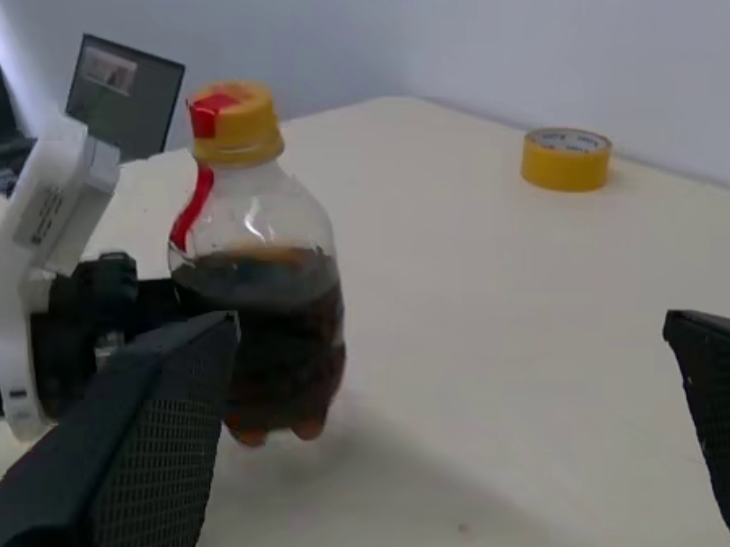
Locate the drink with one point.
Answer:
(271,326)

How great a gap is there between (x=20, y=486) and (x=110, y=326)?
0.188 m

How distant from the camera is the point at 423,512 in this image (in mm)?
308

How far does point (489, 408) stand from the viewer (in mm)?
371

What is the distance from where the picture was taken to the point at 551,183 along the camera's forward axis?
0.657m

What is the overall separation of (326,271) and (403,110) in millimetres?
682

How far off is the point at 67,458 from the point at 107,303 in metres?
0.187

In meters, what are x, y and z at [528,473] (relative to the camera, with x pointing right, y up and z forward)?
(0.084, -0.103, 0.328)

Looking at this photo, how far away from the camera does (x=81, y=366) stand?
0.233 meters

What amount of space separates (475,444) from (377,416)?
57mm

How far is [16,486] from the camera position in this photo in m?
0.061

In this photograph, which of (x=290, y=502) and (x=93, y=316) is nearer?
(x=93, y=316)

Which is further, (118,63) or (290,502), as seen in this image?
(118,63)

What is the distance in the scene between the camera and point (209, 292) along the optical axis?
242 mm

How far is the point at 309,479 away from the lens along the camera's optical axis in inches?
12.88

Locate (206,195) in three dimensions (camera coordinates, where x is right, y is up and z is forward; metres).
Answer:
(-0.061, 0.030, 0.247)

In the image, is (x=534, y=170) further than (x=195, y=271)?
Yes

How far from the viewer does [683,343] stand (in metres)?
0.098
